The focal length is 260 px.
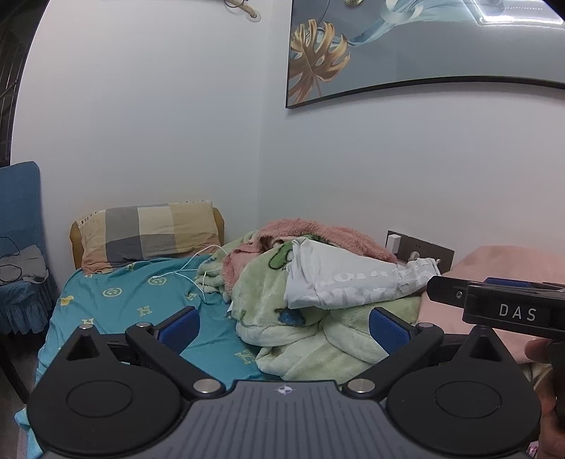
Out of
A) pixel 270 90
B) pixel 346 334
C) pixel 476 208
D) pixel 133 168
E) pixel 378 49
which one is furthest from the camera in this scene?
pixel 270 90

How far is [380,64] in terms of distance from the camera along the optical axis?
750 millimetres

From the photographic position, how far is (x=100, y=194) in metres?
1.127

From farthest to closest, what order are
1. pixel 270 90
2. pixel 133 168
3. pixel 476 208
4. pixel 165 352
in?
pixel 270 90 → pixel 133 168 → pixel 476 208 → pixel 165 352

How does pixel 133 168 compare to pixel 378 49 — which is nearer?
pixel 378 49

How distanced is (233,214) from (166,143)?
1.960 ft

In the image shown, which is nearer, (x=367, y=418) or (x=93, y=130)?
(x=367, y=418)

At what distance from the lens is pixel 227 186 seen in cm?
153.8

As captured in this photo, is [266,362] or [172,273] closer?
[266,362]

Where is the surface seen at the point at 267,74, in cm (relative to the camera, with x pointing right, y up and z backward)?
(-11.4, 108.3, -140.0)

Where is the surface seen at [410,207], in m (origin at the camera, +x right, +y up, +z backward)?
(0.421, 0.130, -0.807)

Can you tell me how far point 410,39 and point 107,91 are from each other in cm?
144.7

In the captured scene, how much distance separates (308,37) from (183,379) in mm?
1444

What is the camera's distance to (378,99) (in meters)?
0.831

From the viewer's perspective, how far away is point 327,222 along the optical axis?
3.769ft

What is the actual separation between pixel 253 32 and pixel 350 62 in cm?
95.0

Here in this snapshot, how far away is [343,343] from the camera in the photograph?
0.476 metres

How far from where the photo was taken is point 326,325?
1.737 ft

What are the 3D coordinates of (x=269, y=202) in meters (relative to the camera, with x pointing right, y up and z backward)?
(-0.091, 0.256, -1.534)

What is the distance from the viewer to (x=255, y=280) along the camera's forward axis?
677 millimetres

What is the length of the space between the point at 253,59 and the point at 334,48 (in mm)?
726

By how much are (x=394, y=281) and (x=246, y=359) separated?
0.380 m

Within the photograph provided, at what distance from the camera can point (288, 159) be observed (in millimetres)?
1325
